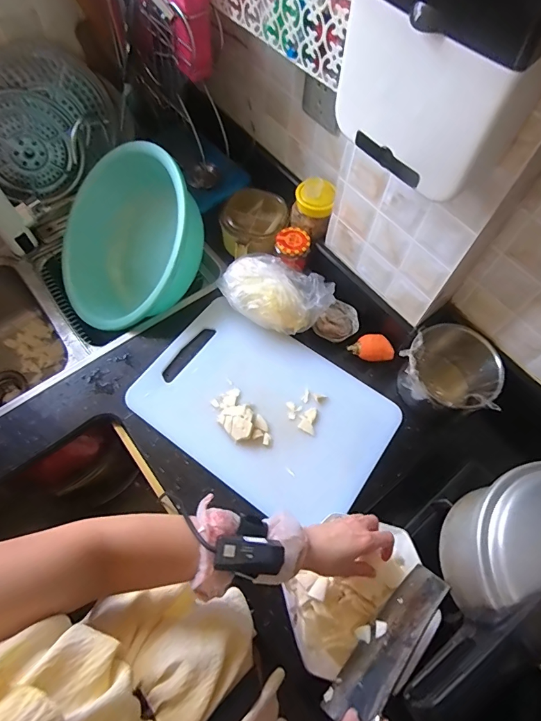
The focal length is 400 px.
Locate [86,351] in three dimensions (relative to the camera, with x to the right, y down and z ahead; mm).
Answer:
(-370, -18, 815)

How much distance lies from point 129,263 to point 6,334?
0.401 meters

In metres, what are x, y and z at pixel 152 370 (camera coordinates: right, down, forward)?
(-0.222, 0.019, 0.759)

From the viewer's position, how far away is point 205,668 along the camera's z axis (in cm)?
40.0

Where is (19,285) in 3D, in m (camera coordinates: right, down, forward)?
(-0.595, -0.178, 0.959)

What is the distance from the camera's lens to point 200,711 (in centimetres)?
37.6

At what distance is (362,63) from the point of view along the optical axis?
411 millimetres

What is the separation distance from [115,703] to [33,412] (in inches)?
22.54

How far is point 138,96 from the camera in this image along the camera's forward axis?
0.796 metres

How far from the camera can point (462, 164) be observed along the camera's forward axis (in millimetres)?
397

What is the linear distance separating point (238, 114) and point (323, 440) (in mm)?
670

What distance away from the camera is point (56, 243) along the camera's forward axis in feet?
3.059

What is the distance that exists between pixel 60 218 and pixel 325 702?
1021mm

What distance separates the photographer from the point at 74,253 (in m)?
0.944

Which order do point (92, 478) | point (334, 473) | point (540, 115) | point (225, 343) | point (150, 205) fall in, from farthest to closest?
point (92, 478), point (150, 205), point (225, 343), point (334, 473), point (540, 115)

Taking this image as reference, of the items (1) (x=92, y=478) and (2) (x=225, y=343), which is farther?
(1) (x=92, y=478)

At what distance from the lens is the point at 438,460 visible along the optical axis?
71.9cm

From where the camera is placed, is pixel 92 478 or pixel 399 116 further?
pixel 92 478

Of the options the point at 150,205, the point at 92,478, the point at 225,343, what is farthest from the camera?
the point at 92,478

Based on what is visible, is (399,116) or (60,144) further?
(60,144)

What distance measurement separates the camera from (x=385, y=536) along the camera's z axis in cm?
54.0

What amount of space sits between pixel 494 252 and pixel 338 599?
0.559 metres

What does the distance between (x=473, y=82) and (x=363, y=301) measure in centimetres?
47.1
